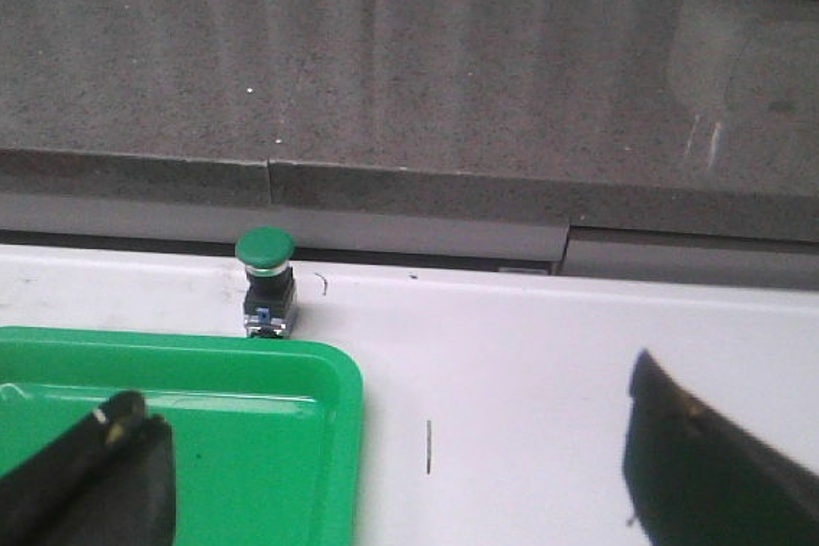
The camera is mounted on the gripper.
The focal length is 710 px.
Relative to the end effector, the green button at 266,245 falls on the left.
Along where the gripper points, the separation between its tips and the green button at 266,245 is 33.6 cm.
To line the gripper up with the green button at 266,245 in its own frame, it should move 8.0 cm left and 9.4 cm down.
